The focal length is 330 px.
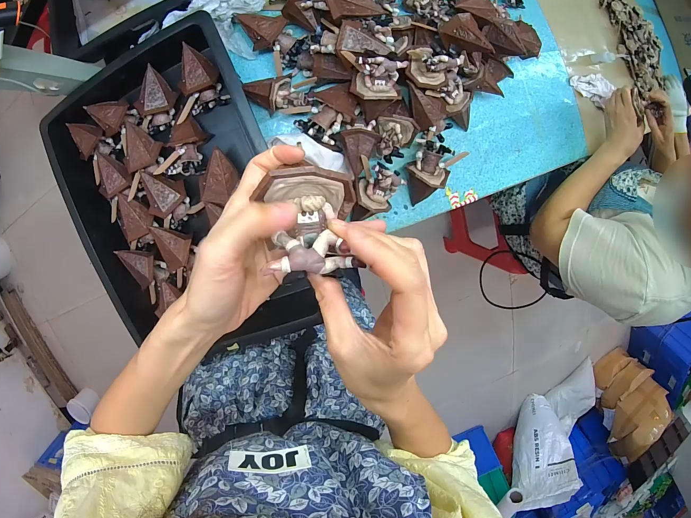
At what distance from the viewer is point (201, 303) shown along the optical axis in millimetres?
174

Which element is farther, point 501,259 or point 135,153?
point 501,259

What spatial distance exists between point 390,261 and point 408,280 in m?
0.014

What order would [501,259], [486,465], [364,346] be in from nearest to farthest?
[364,346] < [501,259] < [486,465]

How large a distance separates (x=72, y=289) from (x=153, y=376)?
4.462 ft

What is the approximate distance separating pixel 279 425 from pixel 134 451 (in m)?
0.187

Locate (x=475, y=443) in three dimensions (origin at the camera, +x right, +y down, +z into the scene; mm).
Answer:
(789, 1003, 1517)

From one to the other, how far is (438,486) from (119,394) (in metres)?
0.286

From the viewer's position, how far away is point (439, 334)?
18.4cm

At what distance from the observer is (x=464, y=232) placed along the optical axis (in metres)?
1.080

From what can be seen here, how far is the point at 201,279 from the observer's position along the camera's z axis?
16.7cm

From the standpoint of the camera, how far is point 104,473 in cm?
16.8

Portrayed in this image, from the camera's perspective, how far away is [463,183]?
1.610 feet

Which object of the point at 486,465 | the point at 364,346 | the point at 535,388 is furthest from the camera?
the point at 535,388

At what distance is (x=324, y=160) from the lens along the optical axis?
0.401 m

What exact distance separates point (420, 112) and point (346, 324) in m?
0.327

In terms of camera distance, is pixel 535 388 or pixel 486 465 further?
pixel 535 388

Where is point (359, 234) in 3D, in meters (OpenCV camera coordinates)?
(0.007, -0.013, 0.171)

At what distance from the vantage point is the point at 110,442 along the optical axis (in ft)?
0.667

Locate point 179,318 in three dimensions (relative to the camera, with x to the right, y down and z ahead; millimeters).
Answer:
(-105, 39, 187)

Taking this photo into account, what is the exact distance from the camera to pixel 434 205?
49.8 cm

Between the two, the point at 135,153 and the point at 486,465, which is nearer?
the point at 135,153

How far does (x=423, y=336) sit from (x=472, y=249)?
3.265ft
